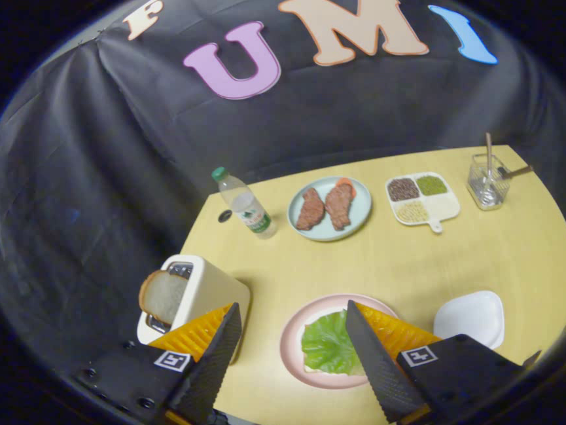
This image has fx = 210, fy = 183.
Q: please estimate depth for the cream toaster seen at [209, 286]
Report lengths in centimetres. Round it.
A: ~33 cm
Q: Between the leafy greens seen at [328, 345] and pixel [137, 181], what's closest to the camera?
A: The leafy greens seen at [328, 345]
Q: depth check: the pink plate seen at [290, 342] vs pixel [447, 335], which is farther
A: The pink plate seen at [290, 342]
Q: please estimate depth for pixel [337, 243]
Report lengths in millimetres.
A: ~457 mm
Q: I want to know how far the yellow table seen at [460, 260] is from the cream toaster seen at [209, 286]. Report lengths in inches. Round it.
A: ~18 in
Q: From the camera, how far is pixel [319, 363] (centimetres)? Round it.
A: ~25 cm
